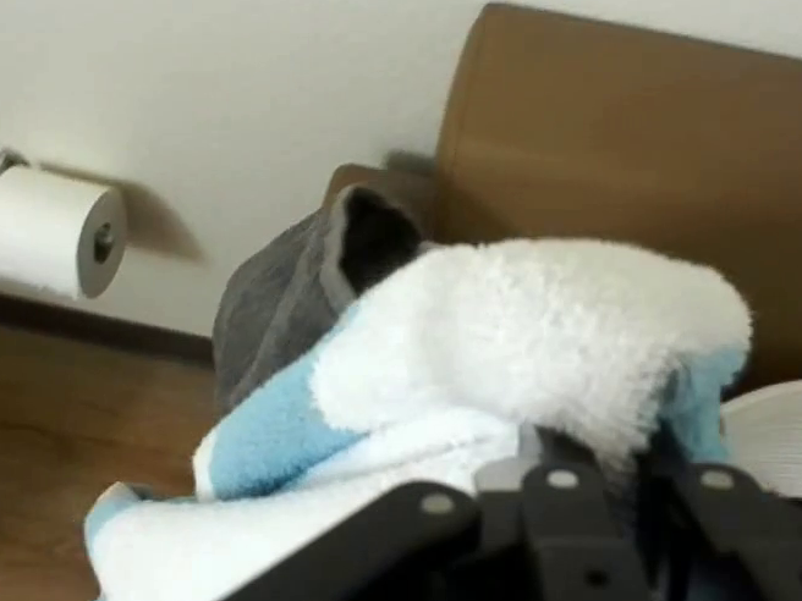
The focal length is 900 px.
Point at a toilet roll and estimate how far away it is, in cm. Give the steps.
Position in the image: (40, 233)
Endpoints: (38, 287), (65, 178)
Span in pixels = √((65 − 38)² + (287 − 178)²) = 112 px
Real span ≈ 11.6 cm
Distance from the camera = focal length × real span ÷ span in pixels = 900 × 11.6 ÷ 112 = 93.2 cm
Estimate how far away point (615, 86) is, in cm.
59.3
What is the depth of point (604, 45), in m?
0.604
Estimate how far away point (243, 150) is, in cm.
86.2
